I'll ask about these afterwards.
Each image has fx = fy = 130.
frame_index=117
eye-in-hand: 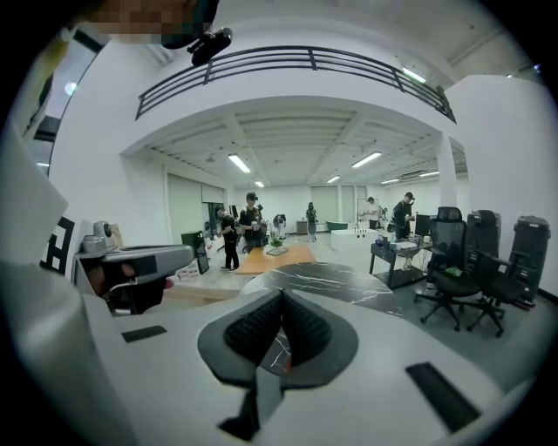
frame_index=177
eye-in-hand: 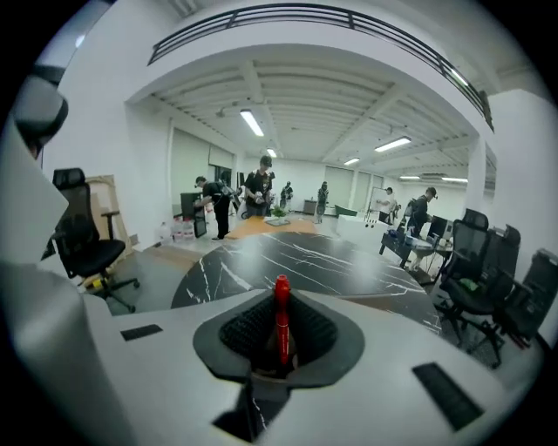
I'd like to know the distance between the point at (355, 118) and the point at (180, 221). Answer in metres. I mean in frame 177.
It comes to 4.73 m.
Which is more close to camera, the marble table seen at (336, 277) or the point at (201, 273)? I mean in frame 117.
The marble table seen at (336, 277), it seems.
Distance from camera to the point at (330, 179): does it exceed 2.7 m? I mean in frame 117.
Yes.
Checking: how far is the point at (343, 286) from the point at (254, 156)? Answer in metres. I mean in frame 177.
Roughly 6.53 m in a straight line.
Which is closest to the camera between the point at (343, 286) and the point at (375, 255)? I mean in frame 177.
The point at (343, 286).
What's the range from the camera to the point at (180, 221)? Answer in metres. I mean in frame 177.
Close to 2.77 m.
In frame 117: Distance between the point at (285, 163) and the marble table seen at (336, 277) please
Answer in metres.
Just about 4.21 m.
